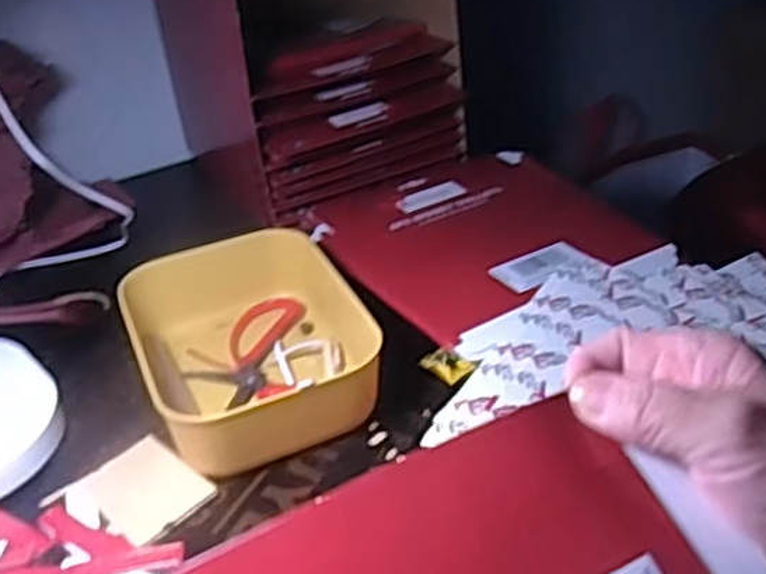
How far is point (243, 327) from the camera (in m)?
0.56
